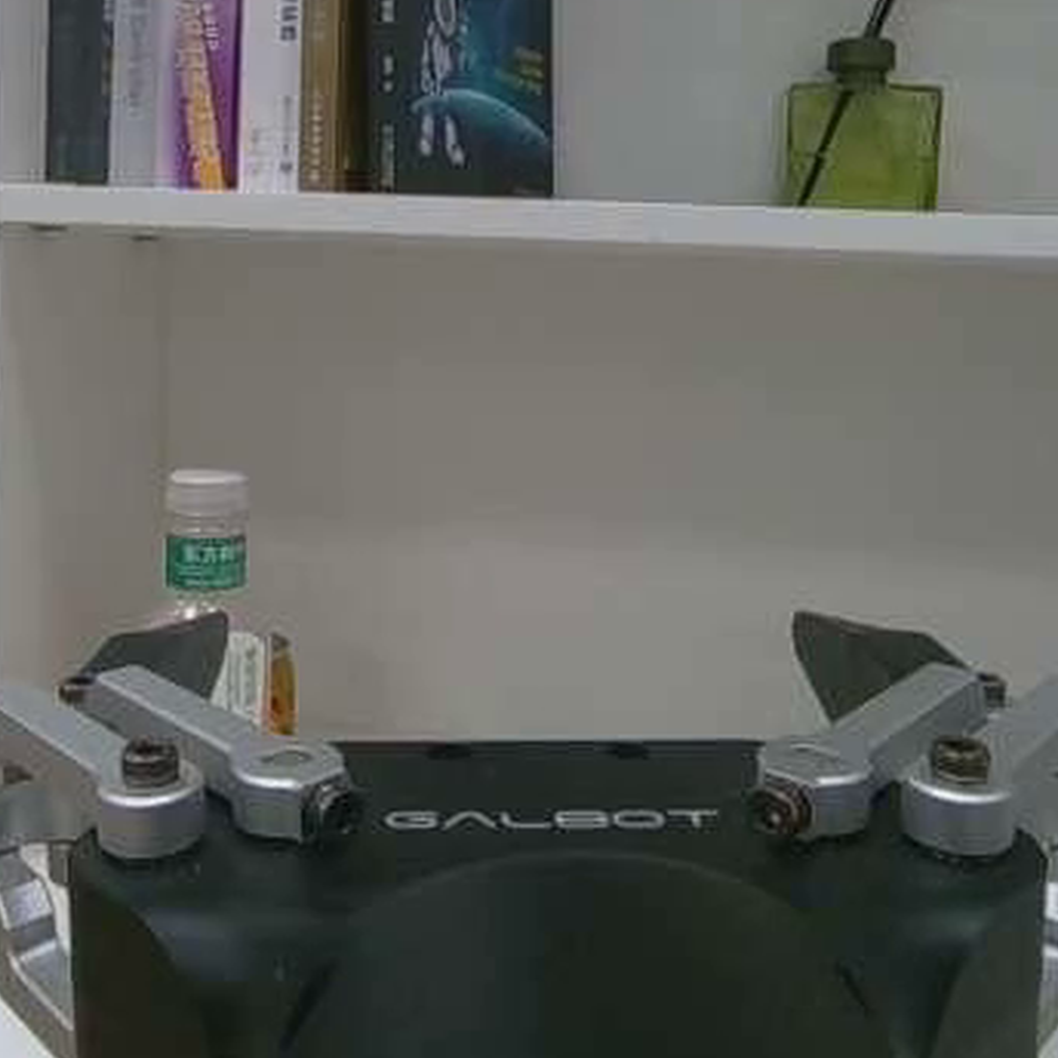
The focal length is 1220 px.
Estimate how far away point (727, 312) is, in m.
0.779
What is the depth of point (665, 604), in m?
0.794
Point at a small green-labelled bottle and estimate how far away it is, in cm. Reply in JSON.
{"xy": [859, 127], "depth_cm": 72.7}
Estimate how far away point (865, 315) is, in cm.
76.9
